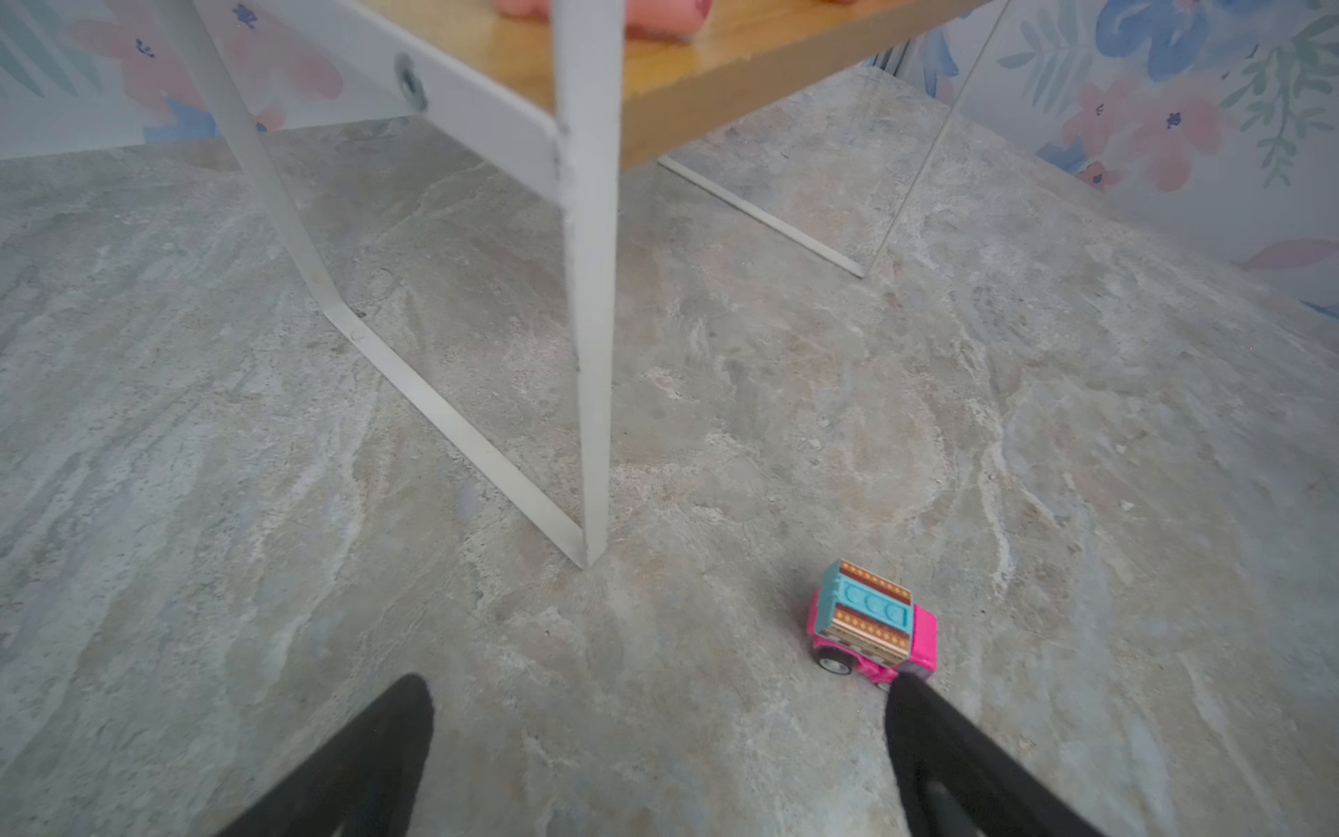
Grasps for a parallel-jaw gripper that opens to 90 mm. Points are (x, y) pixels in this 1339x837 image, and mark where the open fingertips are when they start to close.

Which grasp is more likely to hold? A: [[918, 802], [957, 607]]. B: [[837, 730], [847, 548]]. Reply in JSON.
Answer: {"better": "B", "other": "misses"}

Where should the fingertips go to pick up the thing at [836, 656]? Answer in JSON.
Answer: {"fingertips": [[803, 710], [902, 580]]}

